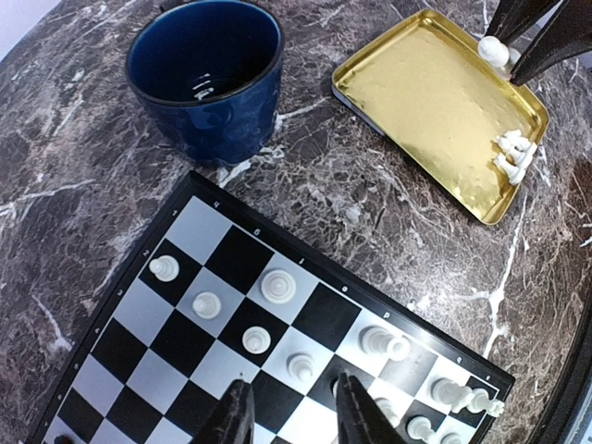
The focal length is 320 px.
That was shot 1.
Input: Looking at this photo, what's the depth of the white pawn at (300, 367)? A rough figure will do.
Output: about 17cm
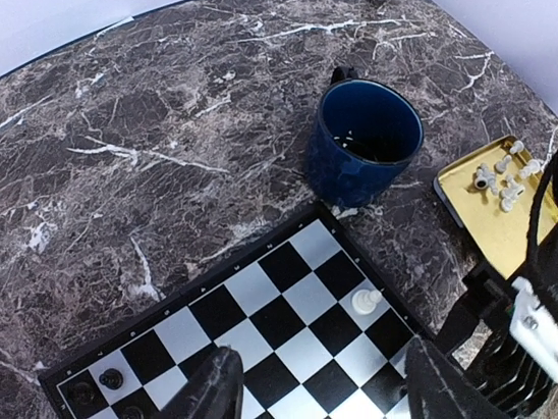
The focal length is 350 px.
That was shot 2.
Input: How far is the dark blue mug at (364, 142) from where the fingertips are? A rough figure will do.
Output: about 28cm
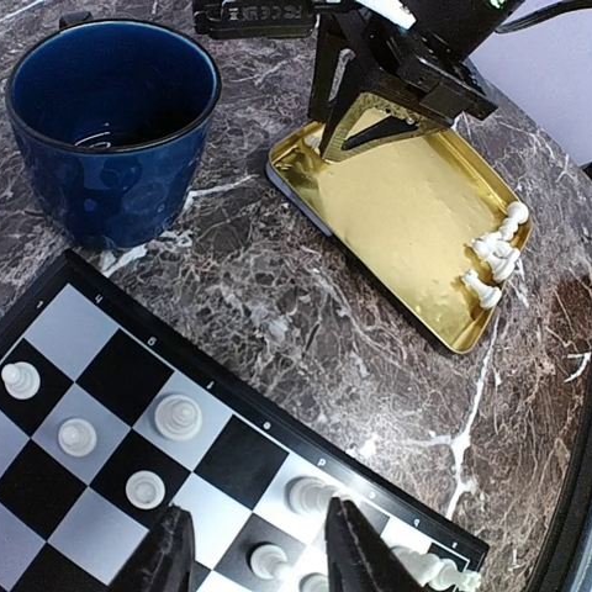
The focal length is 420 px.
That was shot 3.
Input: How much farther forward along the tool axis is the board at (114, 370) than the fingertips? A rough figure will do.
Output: about 8cm
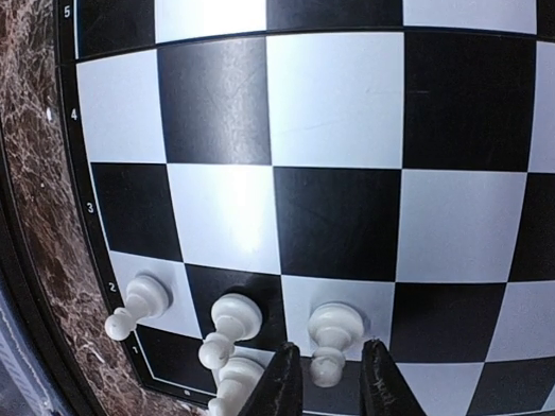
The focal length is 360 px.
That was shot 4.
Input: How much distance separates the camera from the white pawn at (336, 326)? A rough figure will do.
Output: about 9cm
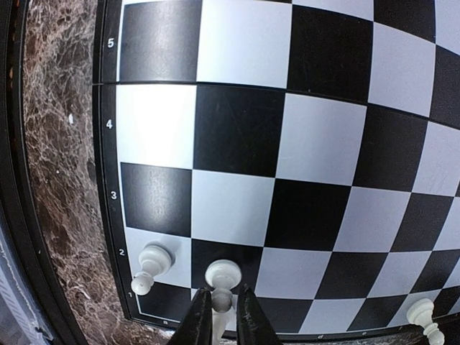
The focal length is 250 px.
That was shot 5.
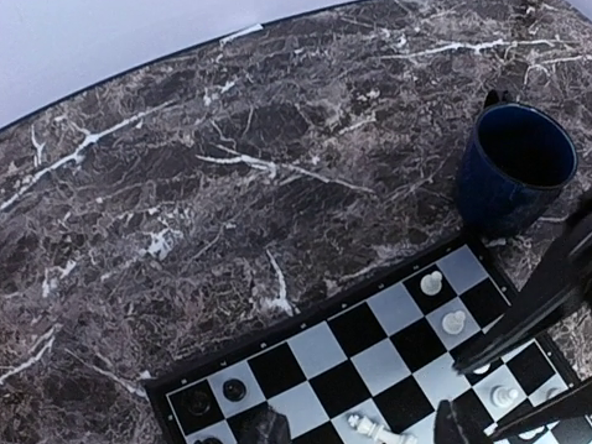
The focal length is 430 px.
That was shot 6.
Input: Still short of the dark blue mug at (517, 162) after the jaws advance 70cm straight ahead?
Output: no
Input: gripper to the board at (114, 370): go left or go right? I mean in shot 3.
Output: left
